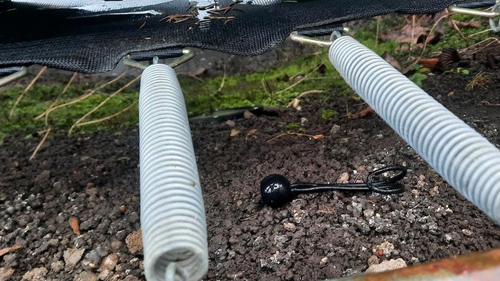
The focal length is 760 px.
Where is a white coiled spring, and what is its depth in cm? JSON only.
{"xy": [169, 184], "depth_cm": 34.3}
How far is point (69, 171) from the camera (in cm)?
55.2
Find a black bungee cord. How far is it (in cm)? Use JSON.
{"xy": [290, 191], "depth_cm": 48.3}
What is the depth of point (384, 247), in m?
0.434
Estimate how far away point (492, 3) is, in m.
0.534
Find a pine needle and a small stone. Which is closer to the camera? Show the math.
Pine needle: pixel (81, 96), depth ≈ 70.6 cm
Small stone: pixel (388, 265), depth ≈ 42.0 cm
Depths: 42.0 < 70.6
Closer: small stone
